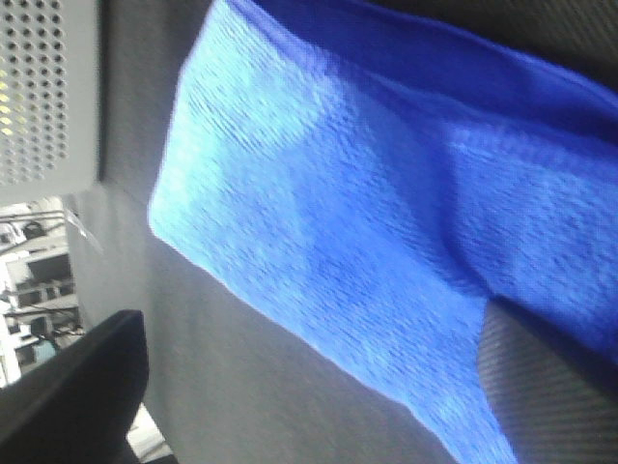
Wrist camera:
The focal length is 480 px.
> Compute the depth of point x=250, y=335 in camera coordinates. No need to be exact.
Somewhere near 27 cm.
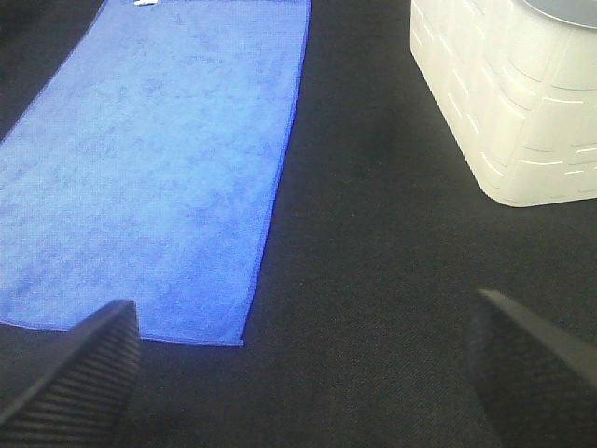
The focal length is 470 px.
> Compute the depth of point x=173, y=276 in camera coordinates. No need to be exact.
Somewhere near 40 cm.
